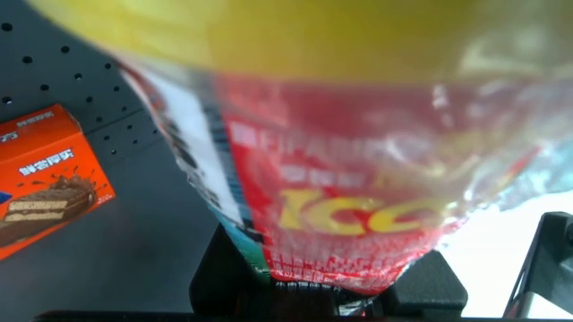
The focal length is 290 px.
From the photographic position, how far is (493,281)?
50.5 cm

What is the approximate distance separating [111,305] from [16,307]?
6.7 centimetres

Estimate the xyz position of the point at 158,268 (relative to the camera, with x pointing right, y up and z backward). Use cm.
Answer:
(-11.9, -9.7, -27.0)

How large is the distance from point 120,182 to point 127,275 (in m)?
0.10

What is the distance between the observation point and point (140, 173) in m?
0.32

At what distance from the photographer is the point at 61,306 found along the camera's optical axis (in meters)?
0.23

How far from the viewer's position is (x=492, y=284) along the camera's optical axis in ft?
1.64

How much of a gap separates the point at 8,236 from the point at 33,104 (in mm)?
108

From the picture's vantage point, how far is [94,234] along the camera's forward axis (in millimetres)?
273

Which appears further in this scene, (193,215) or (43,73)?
(193,215)

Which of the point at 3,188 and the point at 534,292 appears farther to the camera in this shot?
the point at 534,292

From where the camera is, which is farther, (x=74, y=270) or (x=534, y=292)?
(x=534, y=292)

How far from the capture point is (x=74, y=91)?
0.24 meters

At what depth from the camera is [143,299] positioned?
0.25 metres

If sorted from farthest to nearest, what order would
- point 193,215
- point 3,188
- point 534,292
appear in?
point 534,292 > point 193,215 > point 3,188

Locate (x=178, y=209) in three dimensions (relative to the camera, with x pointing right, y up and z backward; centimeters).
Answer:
(-11.5, -4.8, -30.9)

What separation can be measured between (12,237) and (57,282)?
51 millimetres

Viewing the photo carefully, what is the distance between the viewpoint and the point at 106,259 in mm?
263

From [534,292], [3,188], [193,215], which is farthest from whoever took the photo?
[534,292]

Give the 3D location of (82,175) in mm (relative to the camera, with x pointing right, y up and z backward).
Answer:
(-175, -9, -248)

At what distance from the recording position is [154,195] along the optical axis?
0.31 metres

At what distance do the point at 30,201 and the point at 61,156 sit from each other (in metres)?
0.04

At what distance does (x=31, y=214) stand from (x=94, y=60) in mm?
136
